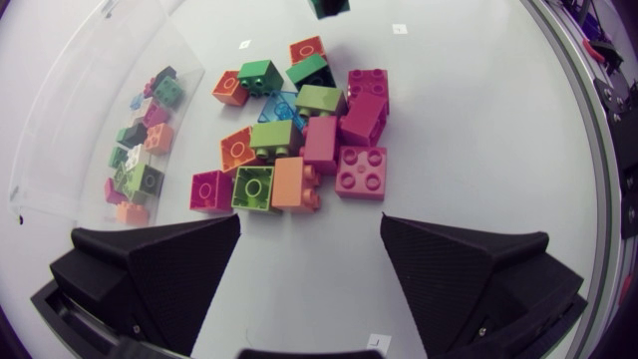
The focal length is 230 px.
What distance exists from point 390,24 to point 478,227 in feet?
0.704

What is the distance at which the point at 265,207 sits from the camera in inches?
6.11

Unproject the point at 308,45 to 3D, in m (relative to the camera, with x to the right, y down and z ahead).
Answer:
(-0.001, -0.111, 0.194)

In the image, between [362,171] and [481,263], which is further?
[362,171]

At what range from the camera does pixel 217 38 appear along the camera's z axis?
0.988ft

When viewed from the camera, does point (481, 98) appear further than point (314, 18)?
No

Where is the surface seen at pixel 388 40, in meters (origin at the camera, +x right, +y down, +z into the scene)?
(0.079, -0.123, 0.195)

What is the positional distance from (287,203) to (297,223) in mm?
33

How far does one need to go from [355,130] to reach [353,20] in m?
0.167

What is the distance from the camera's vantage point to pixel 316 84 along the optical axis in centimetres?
17.8

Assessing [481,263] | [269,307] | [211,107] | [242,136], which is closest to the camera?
[481,263]

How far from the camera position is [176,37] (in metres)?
0.209

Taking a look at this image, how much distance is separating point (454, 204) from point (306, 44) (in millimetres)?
186

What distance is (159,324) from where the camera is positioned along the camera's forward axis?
1.38 inches

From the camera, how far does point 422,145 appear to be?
0.151 metres

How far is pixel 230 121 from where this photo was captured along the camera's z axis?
0.714ft

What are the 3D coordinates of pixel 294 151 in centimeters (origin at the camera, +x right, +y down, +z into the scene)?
(-1.0, -0.8, 15.8)

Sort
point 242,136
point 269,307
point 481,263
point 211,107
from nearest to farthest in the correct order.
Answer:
point 481,263
point 269,307
point 242,136
point 211,107

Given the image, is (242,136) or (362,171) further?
(242,136)

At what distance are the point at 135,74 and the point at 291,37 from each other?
18.2 centimetres

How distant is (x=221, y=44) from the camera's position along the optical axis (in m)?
0.287

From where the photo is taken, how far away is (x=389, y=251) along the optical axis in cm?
9.7

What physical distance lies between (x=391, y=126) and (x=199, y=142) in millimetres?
190
